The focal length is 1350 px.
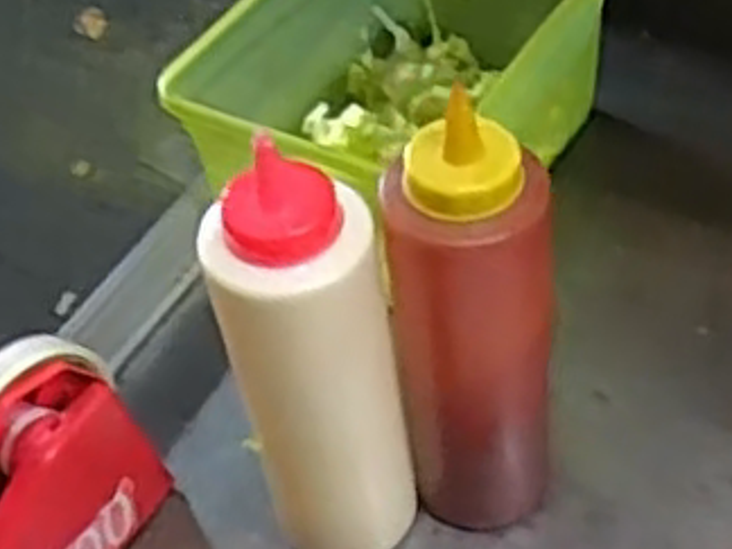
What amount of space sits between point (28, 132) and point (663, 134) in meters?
1.875

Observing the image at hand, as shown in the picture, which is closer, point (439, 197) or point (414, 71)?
point (439, 197)

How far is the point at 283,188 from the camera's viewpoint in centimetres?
44.9

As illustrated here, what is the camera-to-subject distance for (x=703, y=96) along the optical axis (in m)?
0.761

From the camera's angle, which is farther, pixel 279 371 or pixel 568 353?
pixel 568 353

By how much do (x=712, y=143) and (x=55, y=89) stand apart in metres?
1.868

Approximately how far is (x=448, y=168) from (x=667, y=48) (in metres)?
0.378

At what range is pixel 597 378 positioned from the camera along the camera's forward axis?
0.616 meters

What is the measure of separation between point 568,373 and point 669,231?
4.50 inches

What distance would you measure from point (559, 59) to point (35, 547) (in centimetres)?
33.9

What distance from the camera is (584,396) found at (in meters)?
0.610

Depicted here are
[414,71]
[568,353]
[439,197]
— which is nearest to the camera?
[439,197]

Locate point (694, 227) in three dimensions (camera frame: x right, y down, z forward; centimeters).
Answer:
(16.8, -2.4, 68.6)

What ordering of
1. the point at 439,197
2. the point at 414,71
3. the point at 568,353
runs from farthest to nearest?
the point at 414,71
the point at 568,353
the point at 439,197

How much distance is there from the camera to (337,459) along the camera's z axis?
52.9 cm

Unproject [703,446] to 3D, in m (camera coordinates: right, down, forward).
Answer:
(0.148, 0.075, 0.585)

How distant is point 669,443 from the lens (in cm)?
58.8

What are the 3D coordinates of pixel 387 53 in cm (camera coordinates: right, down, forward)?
(1.3, -12.6, 78.8)

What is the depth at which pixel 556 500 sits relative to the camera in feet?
1.900

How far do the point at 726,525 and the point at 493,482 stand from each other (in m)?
0.100

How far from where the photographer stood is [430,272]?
1.565ft

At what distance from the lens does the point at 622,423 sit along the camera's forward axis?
59.8 cm
